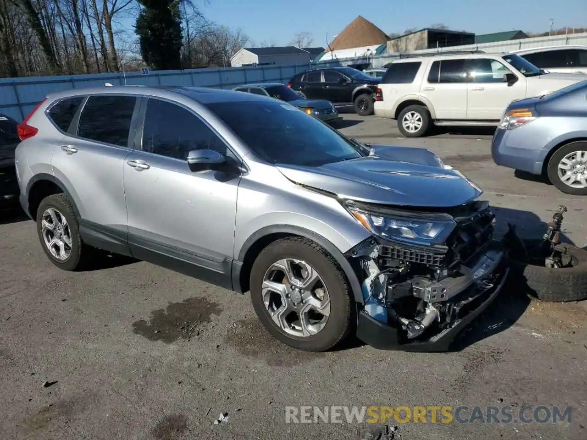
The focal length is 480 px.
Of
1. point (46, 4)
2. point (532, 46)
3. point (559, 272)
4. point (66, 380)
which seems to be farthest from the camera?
point (46, 4)

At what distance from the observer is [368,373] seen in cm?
306

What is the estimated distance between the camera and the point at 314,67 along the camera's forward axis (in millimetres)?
30984

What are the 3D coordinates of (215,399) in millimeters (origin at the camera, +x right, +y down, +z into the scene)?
(-466, 1073, 2863)

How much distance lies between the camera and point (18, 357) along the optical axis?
11.1 feet

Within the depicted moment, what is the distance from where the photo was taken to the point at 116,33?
39.0m

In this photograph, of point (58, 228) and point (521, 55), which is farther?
point (521, 55)

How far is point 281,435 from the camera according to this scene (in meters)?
2.57

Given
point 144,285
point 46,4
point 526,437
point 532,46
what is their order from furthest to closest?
point 46,4 → point 532,46 → point 144,285 → point 526,437

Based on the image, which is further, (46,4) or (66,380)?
(46,4)

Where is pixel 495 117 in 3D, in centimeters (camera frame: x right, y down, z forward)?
(471, -240, 1123)

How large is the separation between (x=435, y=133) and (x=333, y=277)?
10.9 meters

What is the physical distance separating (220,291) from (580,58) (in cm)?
1414

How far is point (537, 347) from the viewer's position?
326 centimetres

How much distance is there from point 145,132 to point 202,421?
242 centimetres

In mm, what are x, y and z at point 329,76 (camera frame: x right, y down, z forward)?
(1440, -5678, 18969)

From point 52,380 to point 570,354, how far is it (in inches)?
133

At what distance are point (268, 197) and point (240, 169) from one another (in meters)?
0.34

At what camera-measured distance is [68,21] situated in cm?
3797

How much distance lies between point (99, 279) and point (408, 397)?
10.4 feet

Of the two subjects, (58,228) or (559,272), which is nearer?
(559,272)

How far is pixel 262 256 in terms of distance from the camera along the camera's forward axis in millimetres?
3291

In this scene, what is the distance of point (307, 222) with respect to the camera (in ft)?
10.1
